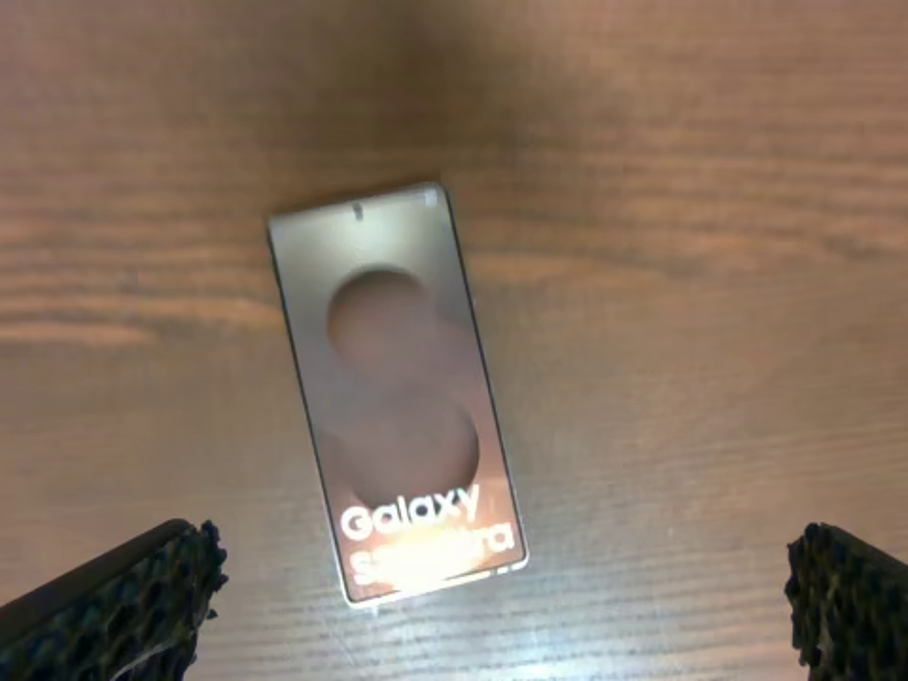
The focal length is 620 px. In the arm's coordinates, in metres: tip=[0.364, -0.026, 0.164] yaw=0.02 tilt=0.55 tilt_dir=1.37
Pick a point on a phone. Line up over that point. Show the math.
Phone: pixel (369, 263)
Where the gripper would land: (453, 451)
Offset right in the image ~ -0.034 m
Offset up in the image ~ 0.078 m
Image right, in the arm's axes = (cos(yaw), sin(yaw)) = (cos(0.02), sin(0.02)) = (1.000, 0.020)
Image up, in the arm's axes = (-sin(yaw), cos(yaw)) = (-0.020, 1.000)
Move = offset right * image right + offset up * image up = -0.034 * (1.000, 0.020) + 0.078 * (-0.020, 1.000) = (-0.036, 0.077) m
Goal = tip + move = (0.364, -0.026) + (-0.036, 0.077) = (0.328, 0.051) m
Length of the move = sqrt((-0.036)**2 + 0.077**2) = 0.085 m
Lined up to begin with (within 0.02 m)? 0.085 >= 0.02, so no
